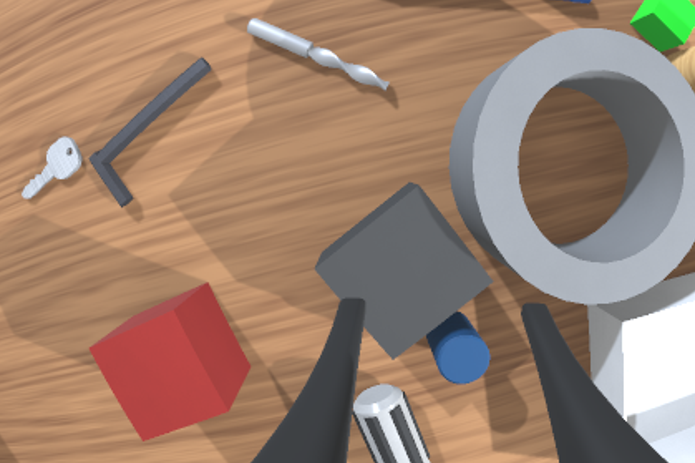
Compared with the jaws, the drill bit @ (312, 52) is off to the left.
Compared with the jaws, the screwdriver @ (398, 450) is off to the left.
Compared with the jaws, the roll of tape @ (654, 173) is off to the right.
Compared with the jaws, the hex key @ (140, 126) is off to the left.
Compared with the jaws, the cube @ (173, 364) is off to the left.
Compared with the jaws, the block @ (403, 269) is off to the left.
